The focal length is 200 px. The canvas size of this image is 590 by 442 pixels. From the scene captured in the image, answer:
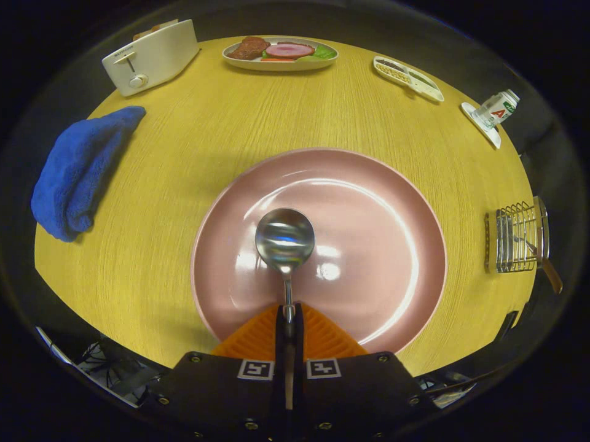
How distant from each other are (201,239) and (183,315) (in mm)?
81

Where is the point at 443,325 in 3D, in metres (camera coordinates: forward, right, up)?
(0.152, 0.171, -0.133)

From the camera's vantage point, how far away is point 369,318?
5.65 inches

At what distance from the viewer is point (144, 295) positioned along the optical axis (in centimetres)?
13.3

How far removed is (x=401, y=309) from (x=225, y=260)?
6.21 inches

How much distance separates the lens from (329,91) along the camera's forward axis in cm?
23.1

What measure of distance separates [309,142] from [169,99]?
23.8 cm

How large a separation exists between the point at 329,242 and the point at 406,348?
15.7 centimetres

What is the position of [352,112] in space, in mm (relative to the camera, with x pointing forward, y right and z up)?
(220, 75, 165)

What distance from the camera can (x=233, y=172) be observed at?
0.177 meters

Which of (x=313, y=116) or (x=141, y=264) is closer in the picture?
(x=141, y=264)

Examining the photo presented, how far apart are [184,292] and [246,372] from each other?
0.369 ft

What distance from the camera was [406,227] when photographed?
166 mm

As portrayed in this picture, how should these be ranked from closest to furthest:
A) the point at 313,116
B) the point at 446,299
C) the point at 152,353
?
the point at 152,353
the point at 446,299
the point at 313,116

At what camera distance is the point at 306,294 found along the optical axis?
0.147 m

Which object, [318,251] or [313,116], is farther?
[313,116]

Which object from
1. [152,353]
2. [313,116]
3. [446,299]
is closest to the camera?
[152,353]

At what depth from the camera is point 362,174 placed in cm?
16.6

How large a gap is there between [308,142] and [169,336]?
0.255 m

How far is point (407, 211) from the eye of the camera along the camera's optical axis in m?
0.166

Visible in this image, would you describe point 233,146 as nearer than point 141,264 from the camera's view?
No

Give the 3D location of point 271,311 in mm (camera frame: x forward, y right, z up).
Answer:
(125, -16, -71)

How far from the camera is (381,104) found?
0.236 metres
